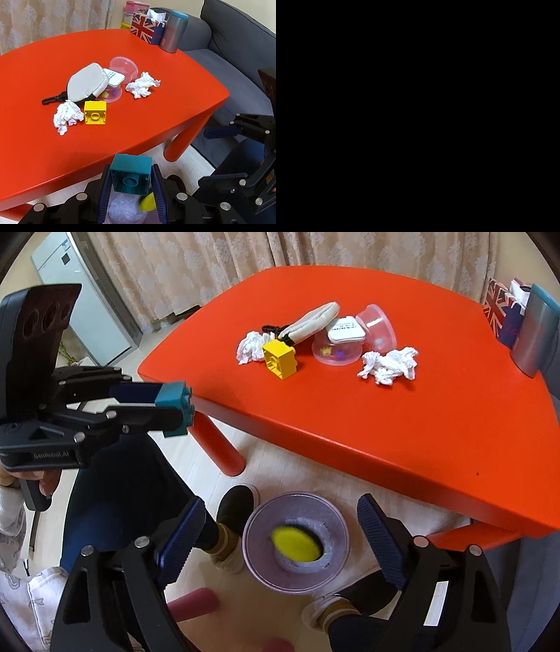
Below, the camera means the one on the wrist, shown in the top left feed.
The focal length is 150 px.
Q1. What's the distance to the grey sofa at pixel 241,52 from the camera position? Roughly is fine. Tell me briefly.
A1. 30 inches from the camera.

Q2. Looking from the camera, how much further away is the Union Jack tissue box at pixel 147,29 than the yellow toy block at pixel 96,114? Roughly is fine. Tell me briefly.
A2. It's 11 inches deeper.

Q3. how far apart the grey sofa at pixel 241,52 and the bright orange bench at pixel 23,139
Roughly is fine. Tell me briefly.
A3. About 45 inches, straight-line.

